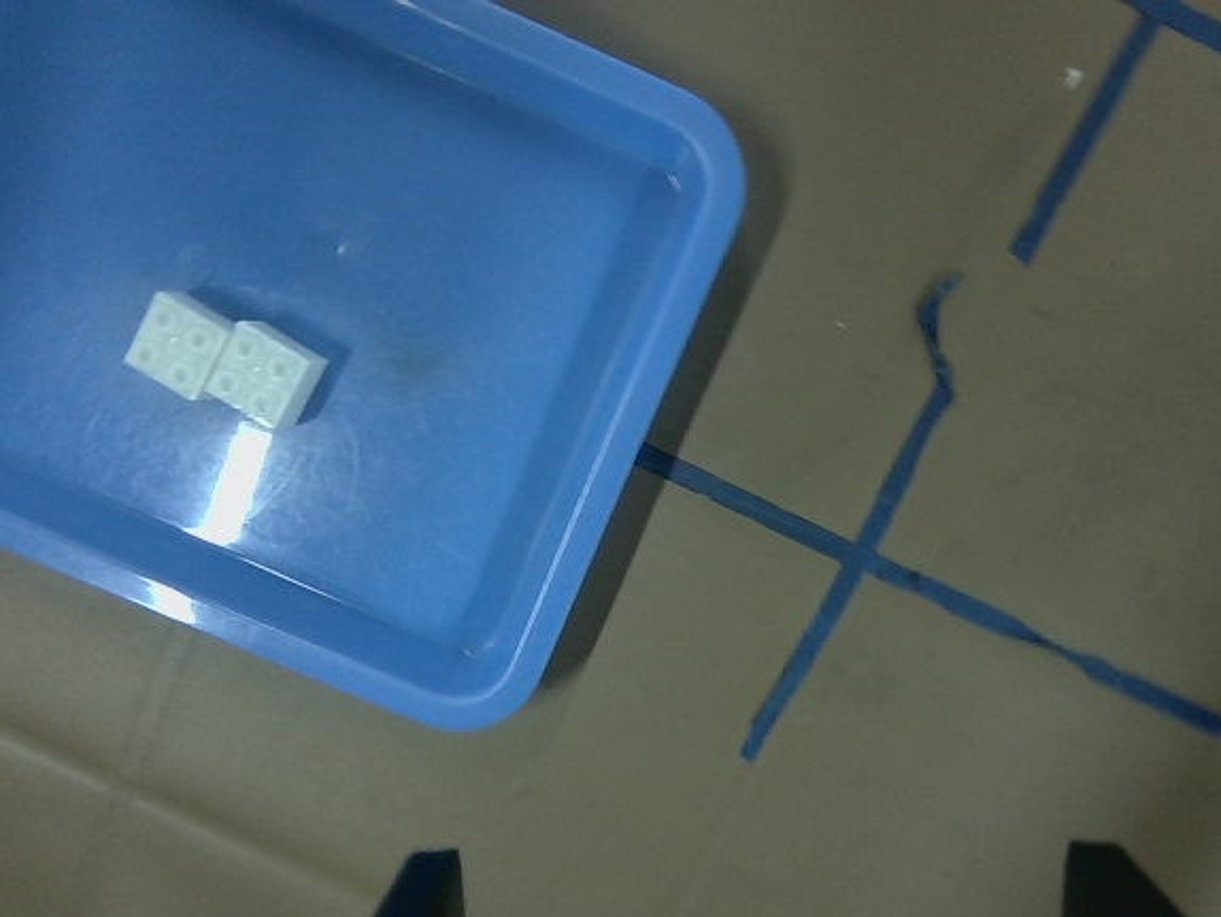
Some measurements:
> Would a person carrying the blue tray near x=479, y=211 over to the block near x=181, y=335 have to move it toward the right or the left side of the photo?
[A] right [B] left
B
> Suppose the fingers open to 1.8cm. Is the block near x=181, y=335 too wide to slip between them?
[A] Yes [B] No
A
